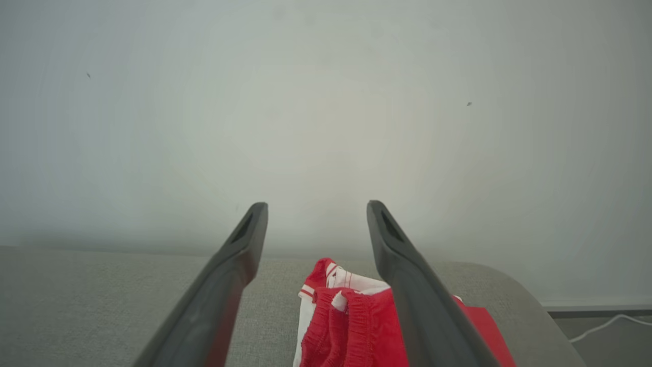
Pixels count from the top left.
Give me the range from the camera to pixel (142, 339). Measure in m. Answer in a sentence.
Pixel (142, 339) appears at a camera distance of 0.211 m.
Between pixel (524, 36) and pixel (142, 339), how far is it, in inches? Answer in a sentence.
The distance from pixel (142, 339) to pixel (524, 36) is 20.8 in.
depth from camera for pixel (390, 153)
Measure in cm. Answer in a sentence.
In this image, the depth of pixel (390, 153) is roughly 40.0 cm.
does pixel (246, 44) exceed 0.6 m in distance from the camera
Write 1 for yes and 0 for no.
0
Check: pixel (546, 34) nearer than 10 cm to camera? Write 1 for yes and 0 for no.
0
